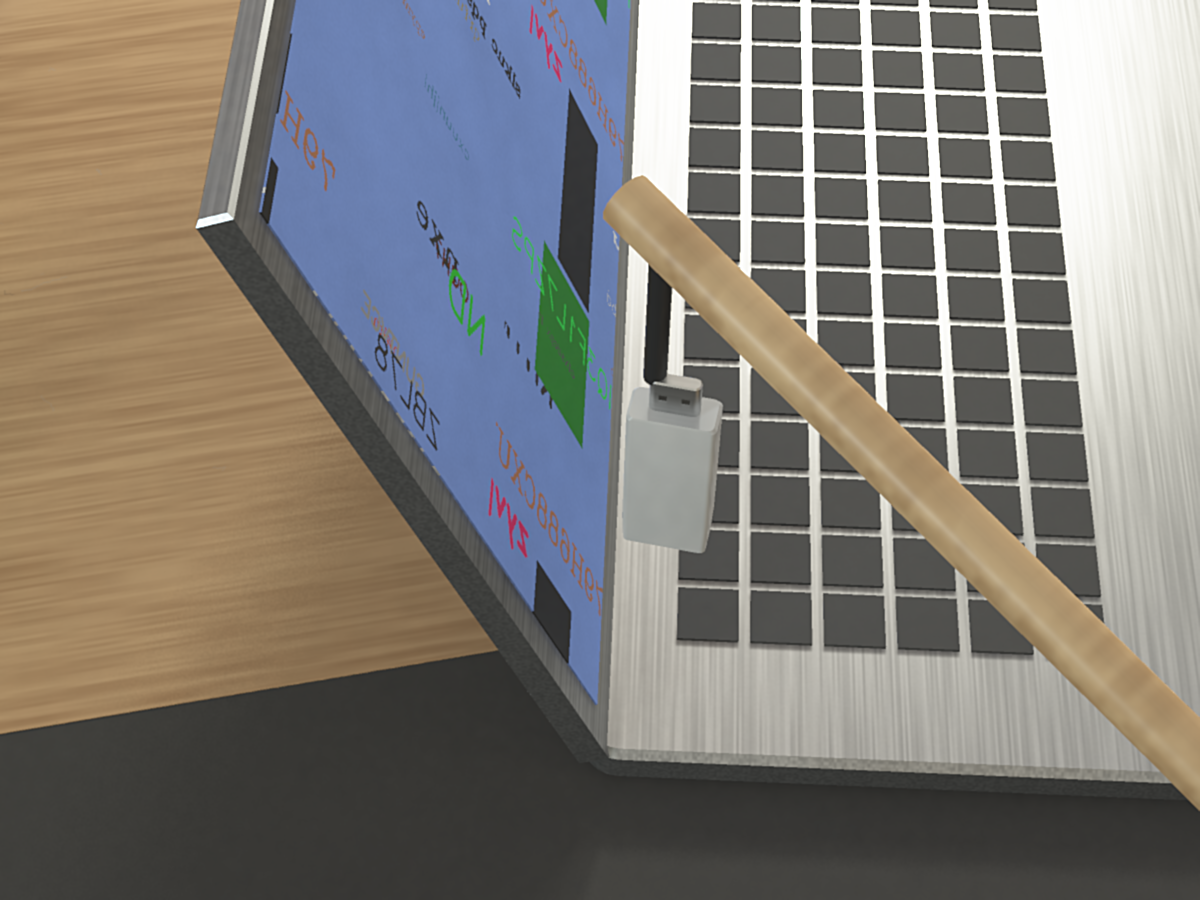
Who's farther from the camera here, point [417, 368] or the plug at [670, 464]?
point [417, 368]
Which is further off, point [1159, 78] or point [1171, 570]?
point [1159, 78]
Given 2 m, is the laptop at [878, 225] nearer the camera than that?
yes
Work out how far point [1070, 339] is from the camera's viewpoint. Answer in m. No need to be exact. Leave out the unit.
0.68
